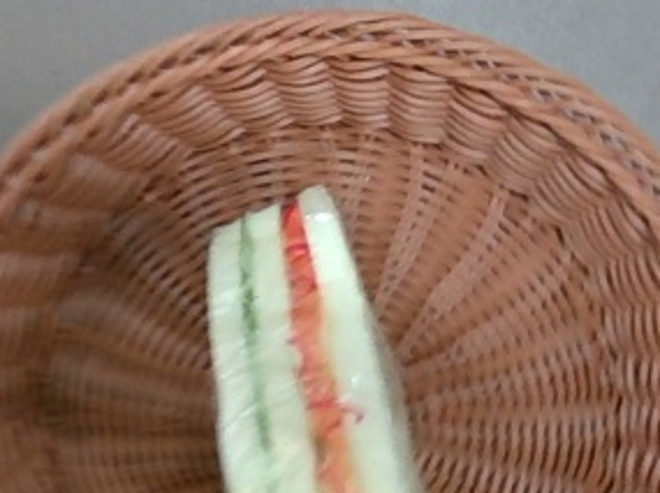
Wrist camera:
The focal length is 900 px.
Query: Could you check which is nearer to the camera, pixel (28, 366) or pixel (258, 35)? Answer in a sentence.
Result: Pixel (258, 35) is in front.
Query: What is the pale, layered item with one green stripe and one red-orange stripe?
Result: It appears to be a sandwich with green and red-orange fillings.
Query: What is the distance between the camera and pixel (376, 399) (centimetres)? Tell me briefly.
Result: Roughly 26.4 centimeters from the viewpoint.
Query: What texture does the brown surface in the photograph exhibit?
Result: A woven, ribbed texture
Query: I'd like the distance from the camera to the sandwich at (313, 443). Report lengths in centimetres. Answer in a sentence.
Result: It's roughly 25.7 centimeters from the lens.
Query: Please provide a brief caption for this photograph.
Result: Sandwich in a wicker basket
